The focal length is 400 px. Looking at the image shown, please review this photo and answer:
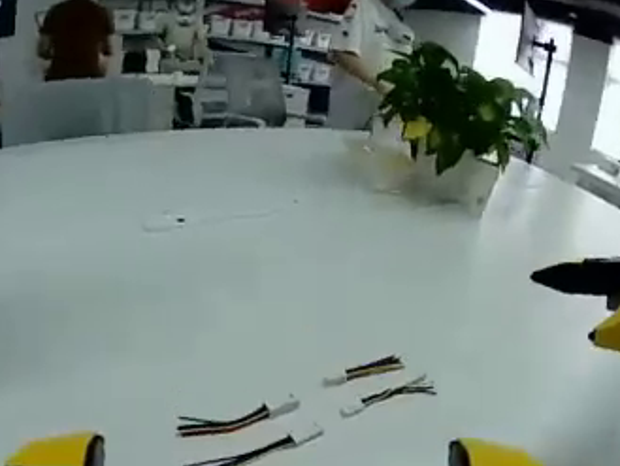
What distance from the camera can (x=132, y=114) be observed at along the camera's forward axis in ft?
3.285

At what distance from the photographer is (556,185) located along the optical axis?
1.434 meters

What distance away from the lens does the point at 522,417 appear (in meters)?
0.296

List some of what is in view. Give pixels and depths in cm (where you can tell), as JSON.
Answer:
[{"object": "white table", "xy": [61, 299], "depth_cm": 34.2}, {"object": "potted plant", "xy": [460, 114], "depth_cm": 73.6}, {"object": "thin cable", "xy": [193, 217]}]

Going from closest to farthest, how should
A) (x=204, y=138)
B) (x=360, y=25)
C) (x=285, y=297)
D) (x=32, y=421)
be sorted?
(x=32, y=421), (x=285, y=297), (x=204, y=138), (x=360, y=25)

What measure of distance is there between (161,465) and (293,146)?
3.157 feet

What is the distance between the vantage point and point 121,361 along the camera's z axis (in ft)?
0.950

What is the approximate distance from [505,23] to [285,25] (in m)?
3.546

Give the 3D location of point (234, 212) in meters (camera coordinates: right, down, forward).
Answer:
(-0.115, -0.032, 0.602)

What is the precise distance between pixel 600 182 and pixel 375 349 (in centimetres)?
378.4

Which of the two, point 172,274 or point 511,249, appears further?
point 511,249

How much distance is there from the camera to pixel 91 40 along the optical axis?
91.15 inches

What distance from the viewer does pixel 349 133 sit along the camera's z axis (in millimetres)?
1444

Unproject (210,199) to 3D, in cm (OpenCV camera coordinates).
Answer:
(-16.3, -5.6, 63.5)

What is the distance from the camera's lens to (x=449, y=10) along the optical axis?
18.707 ft

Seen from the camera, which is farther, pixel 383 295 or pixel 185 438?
pixel 383 295

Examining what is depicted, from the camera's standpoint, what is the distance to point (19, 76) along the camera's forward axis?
3198mm

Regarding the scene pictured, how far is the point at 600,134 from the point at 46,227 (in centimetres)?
605.3
